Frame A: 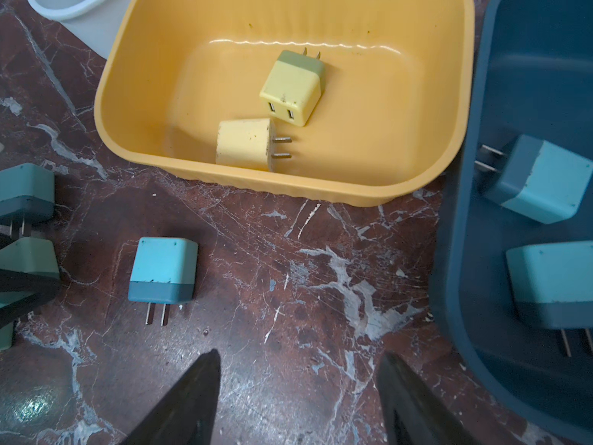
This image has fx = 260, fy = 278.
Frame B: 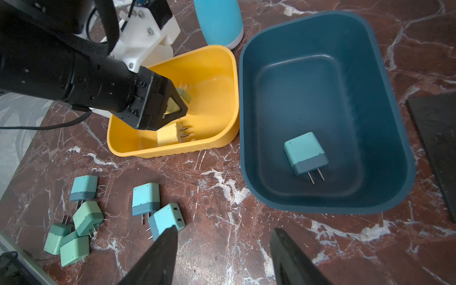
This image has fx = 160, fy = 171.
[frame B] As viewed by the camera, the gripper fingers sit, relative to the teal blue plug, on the left.
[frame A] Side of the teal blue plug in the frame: left.
